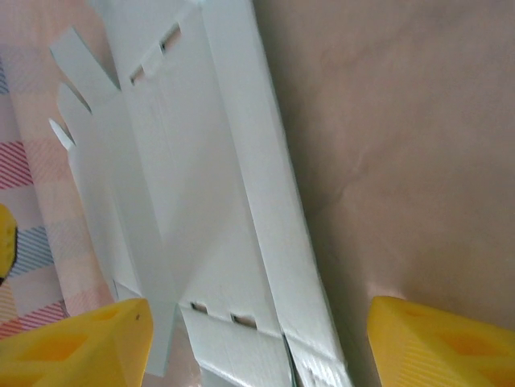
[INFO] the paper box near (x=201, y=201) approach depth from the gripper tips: 8 centimeters
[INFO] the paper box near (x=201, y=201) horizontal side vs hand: left
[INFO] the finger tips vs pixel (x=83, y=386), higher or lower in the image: higher
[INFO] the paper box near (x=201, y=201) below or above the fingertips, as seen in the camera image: above
